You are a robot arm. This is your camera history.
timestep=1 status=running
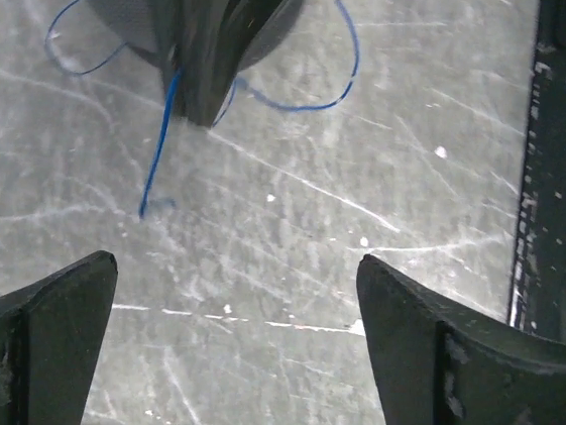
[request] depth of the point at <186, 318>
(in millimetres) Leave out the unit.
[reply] 413
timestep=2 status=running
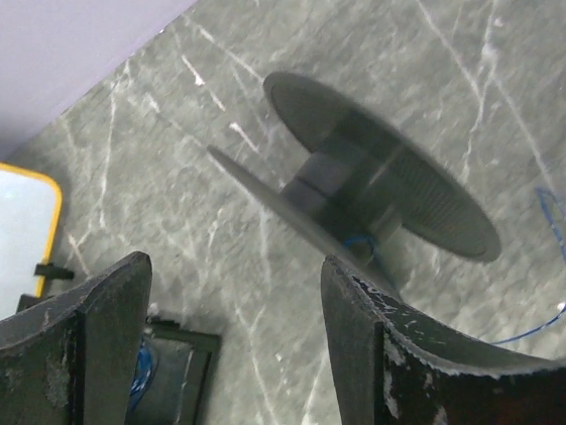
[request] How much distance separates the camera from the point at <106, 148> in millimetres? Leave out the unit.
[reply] 488
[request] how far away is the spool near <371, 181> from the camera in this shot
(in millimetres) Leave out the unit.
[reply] 296
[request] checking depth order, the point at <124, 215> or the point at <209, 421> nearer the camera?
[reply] point at <209, 421>
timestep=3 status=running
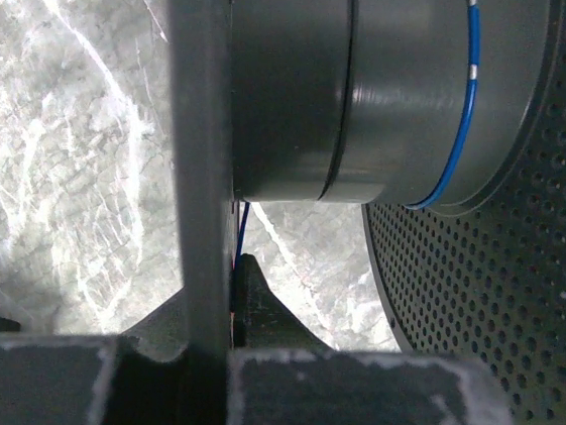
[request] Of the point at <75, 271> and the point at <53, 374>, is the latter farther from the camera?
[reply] No
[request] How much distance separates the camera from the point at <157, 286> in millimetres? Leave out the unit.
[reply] 241
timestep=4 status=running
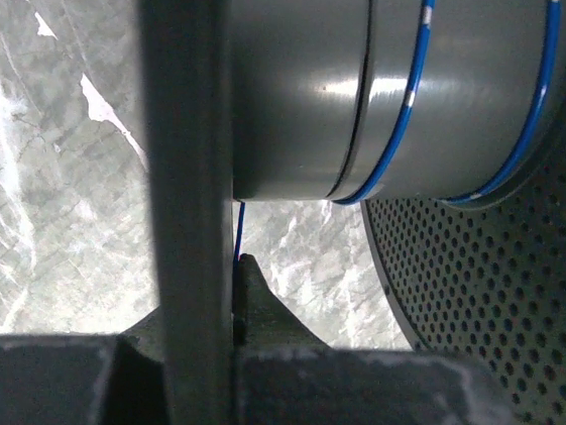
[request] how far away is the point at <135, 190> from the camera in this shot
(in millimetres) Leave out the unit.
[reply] 205
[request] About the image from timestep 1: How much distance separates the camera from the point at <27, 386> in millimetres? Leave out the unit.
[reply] 88
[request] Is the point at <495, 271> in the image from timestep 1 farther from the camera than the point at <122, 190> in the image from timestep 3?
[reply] Yes
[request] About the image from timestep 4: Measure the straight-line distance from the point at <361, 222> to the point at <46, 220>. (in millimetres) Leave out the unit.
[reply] 166
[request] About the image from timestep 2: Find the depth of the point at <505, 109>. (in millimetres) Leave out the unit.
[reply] 411
